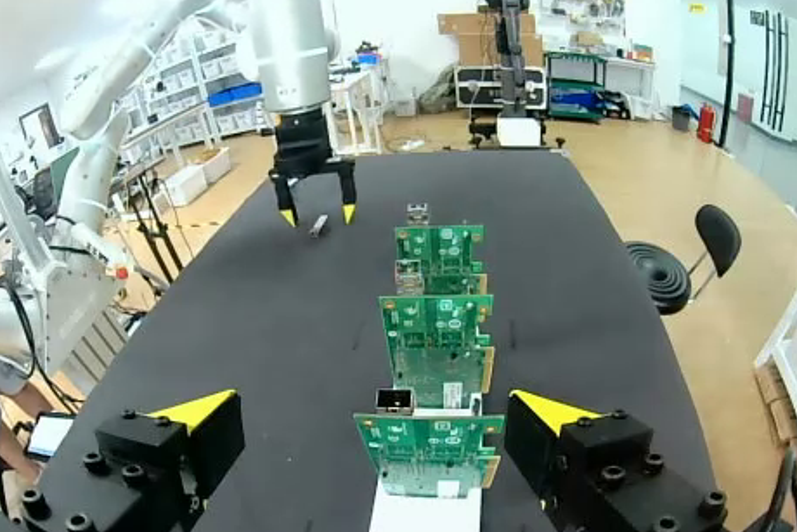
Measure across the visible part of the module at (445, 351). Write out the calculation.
Physical size ~ 6.8 cm
Edge pixels: (390, 353), (492, 350)
Size in the image = sqrt((492 - 390)**2 + (353 - 350)**2) = 102 px
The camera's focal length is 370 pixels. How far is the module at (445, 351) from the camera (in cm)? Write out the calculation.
Distance = focal length * physical size / size in the image = 370 * 6.8 / 102 = 24.7 cm
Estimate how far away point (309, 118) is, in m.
0.452
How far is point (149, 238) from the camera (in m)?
1.545
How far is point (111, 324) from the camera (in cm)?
64.8
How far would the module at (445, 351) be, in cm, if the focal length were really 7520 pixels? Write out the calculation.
Distance = focal length * physical size / size in the image = 7520 * 6.8 / 102 = 501.3 cm
